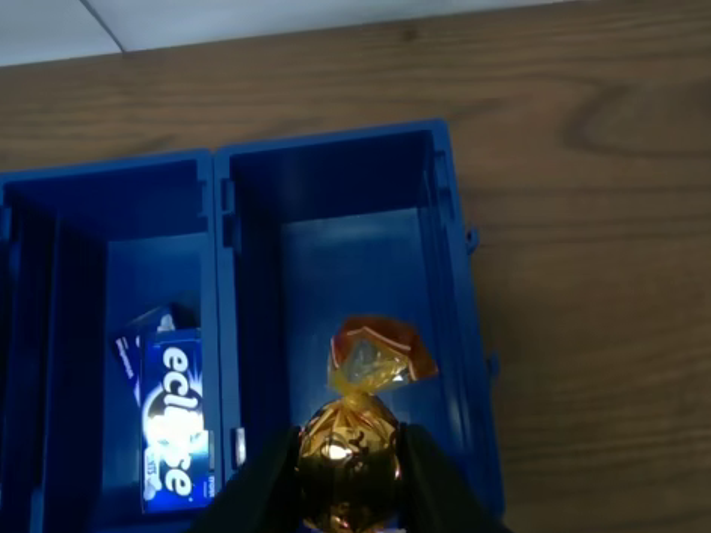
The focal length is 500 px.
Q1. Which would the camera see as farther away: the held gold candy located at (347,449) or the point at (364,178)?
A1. The farther one is the point at (364,178).

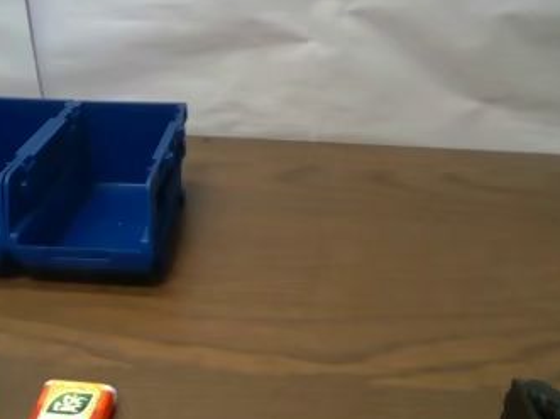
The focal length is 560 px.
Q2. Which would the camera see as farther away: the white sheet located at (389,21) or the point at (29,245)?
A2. The farther one is the white sheet located at (389,21).

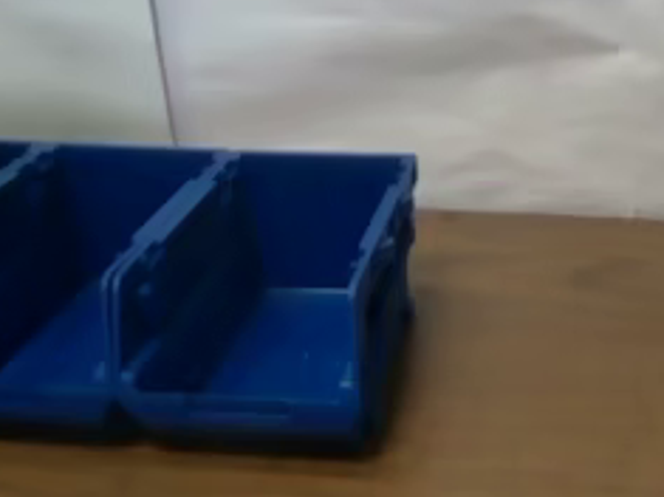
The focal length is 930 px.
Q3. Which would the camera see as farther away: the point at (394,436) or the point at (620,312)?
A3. The farther one is the point at (620,312).

